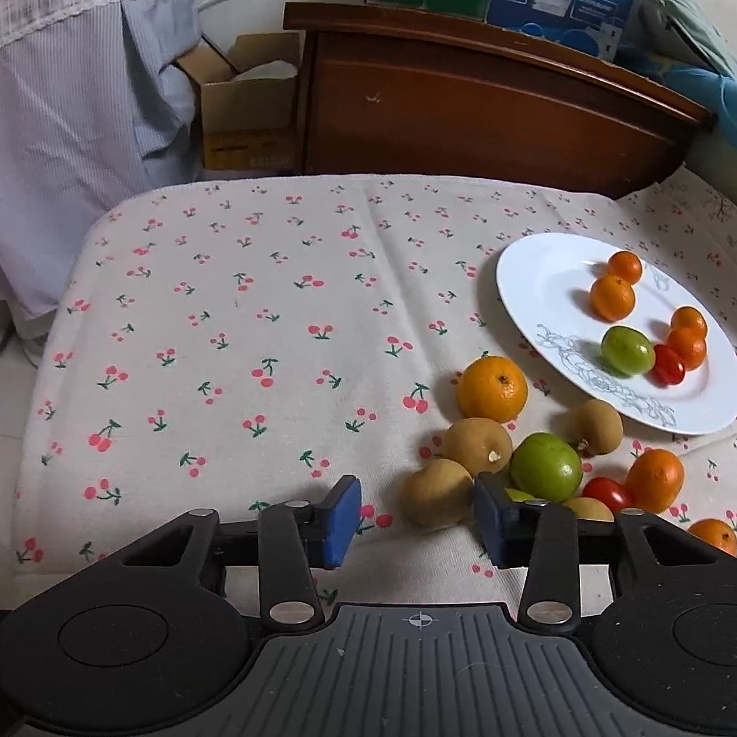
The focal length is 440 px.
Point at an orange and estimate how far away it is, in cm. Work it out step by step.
Position in the image: (491, 387)
Opposite edges: (458, 382), (527, 394)
Apparent size = √((527 − 458)² + (394 − 382)²) = 70 px
Actual size ≈ 3.4 cm
Distance = focal length × actual size ÷ apparent size = 440 × 3.4 ÷ 70 = 21.4 cm
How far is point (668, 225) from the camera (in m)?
0.424
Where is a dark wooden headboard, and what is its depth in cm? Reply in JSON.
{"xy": [399, 89], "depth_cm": 36.3}
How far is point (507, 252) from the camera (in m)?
0.304
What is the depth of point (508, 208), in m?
0.388
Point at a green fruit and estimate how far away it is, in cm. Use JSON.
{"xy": [546, 464], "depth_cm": 17.6}
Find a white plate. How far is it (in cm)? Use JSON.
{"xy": [546, 275], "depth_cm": 30.7}
